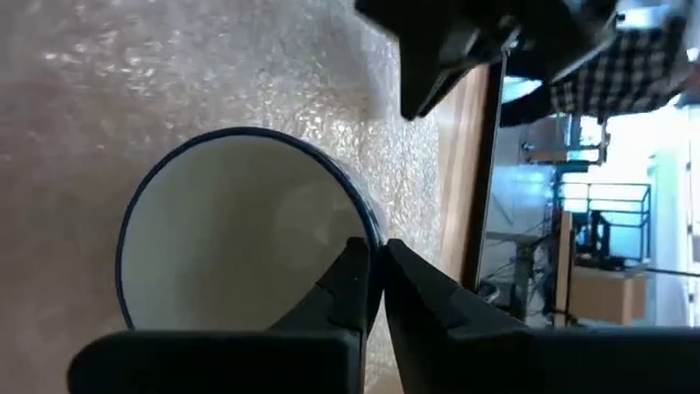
Please compare the surface at (292, 104) and the surface at (535, 257) and say which is nearer to the camera. Format: JSON
Answer: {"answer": "surface at (292, 104)"}
What distance is the surface at (333, 90) from the camera at in centimeters? Format: JSON
Answer: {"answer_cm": 24.2}
Roughly how far is the surface at (250, 155) from the surface at (612, 30) in the actual scene in centimeters? Format: JSON
Answer: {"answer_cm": 21.7}
The surface at (250, 155) vs the surface at (612, 30), which is nearer the lens? Format: JSON
Answer: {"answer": "surface at (250, 155)"}
Which has the lower depth value, the surface at (201, 280) or the surface at (512, 275)? Format: JSON
Answer: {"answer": "surface at (201, 280)"}
